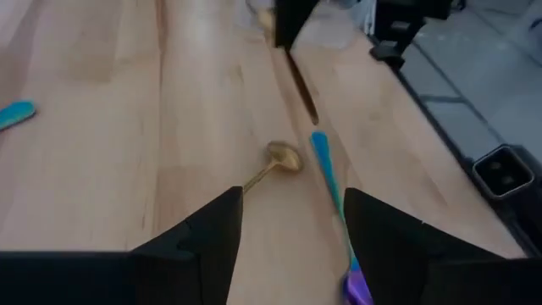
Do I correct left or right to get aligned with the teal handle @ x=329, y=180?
right
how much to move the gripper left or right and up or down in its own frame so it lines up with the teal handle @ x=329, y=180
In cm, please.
right: 4.3, then down: 5.7
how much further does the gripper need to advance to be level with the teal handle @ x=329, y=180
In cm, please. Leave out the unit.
14.3
